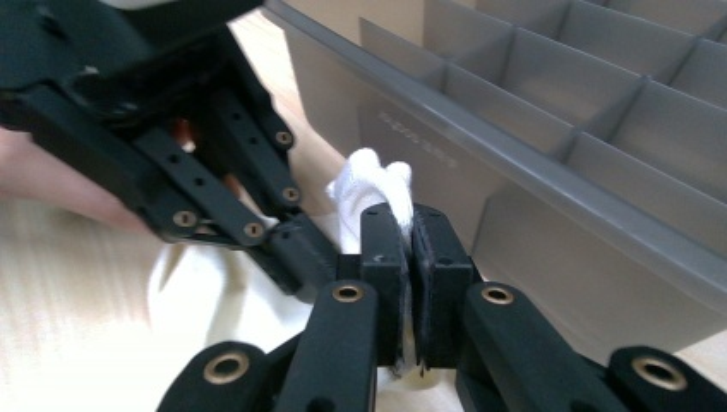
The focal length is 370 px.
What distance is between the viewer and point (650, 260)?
0.085 m

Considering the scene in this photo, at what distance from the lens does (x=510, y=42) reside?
8.66 inches

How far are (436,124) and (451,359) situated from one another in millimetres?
73

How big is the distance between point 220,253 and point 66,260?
8.1 centimetres

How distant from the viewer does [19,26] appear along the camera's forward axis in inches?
3.74

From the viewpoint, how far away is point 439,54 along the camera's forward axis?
27.3cm

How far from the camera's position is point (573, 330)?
0.452ft

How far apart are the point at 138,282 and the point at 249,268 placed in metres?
0.053

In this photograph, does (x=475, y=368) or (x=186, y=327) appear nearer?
(x=475, y=368)

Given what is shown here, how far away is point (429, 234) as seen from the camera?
0.083 m

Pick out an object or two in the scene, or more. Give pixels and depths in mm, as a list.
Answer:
- white cloth (372, 184): 94 mm

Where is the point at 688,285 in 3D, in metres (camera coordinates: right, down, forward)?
(0.072, 0.018, 0.081)

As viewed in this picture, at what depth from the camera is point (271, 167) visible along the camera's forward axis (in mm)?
136

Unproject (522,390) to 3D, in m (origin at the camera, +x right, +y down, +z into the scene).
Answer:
(0.020, 0.024, 0.047)

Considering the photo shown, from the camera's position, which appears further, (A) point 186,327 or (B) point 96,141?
(A) point 186,327

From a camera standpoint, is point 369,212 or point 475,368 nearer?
point 475,368

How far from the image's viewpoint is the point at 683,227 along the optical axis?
0.464 feet

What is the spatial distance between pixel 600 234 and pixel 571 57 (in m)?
0.149
